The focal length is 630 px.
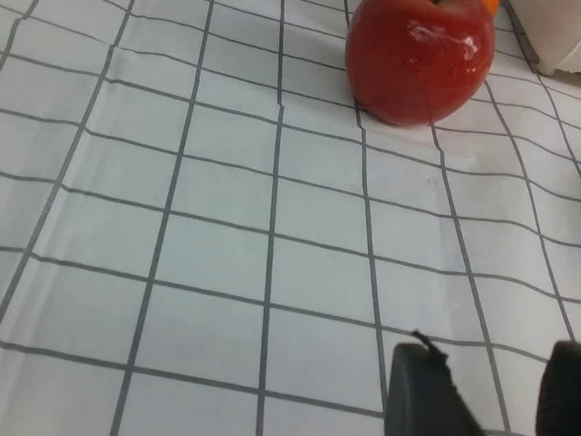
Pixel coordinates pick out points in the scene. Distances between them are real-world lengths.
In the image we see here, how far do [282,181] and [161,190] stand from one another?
0.200 feet

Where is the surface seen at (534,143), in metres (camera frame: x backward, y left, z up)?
(-0.398, -0.148, 0.045)

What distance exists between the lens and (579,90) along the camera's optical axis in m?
0.472

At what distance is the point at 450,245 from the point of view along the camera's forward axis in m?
0.310

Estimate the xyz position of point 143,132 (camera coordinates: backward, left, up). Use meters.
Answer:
(-0.299, 0.071, 0.041)

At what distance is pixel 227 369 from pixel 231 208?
82 mm

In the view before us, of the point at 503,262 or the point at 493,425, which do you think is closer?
the point at 493,425

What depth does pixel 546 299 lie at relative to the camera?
0.304m

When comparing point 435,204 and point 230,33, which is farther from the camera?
point 230,33

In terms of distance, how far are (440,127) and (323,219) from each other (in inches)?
4.97

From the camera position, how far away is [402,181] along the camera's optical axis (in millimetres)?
334

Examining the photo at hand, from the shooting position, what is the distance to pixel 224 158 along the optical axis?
0.997 ft

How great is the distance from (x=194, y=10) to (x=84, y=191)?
179 mm

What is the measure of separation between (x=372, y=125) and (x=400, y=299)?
0.124 meters

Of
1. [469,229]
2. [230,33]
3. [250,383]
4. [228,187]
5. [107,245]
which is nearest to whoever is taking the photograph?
[250,383]

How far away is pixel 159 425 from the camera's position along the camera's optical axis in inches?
7.95

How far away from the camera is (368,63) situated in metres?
0.341

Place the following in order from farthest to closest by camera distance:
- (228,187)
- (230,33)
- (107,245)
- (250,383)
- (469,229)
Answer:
(230,33) → (469,229) → (228,187) → (107,245) → (250,383)

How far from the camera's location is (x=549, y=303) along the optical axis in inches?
11.91

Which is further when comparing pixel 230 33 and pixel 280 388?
pixel 230 33

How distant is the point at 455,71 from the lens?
0.334 meters

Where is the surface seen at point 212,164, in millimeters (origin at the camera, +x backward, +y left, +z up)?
(-298, 37, 25)

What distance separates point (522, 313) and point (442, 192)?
0.077 meters
